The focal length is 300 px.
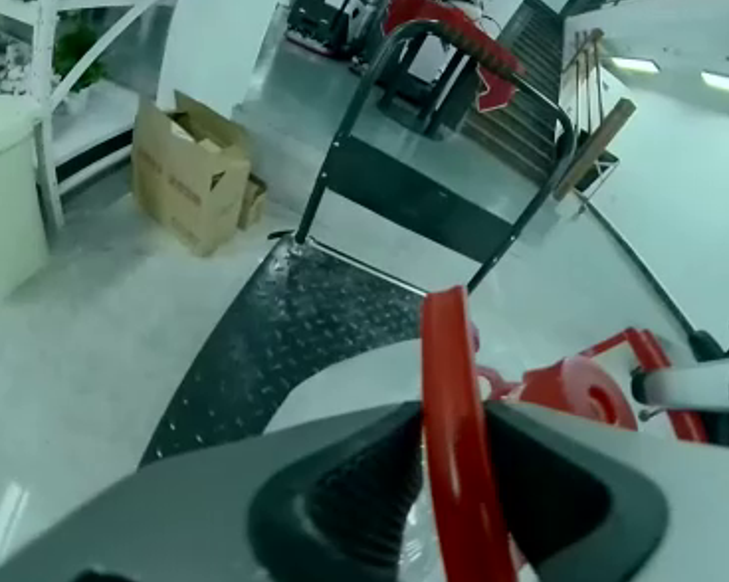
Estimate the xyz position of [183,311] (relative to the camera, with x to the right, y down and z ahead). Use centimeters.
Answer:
(-50.1, 6.3, 82.4)

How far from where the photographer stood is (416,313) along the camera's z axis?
86.0 cm

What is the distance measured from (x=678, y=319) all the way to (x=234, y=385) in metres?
3.333

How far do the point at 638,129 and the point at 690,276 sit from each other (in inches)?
100.44

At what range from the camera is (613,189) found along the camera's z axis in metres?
3.025

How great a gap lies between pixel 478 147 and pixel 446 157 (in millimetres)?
885

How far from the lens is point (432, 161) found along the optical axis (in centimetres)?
168.0

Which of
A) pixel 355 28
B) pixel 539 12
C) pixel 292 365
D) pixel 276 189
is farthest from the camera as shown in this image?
pixel 539 12

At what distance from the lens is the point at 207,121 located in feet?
2.670

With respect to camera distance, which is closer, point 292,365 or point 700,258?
point 292,365

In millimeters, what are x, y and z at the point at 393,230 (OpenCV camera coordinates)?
(121, -269, 1320)

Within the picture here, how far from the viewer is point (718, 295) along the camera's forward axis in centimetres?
142.8

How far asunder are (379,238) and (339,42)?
2453 millimetres

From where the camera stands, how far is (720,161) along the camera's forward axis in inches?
57.93

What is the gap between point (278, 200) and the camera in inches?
47.02

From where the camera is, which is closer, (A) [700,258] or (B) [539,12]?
(A) [700,258]

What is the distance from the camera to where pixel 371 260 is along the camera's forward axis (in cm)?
120.2
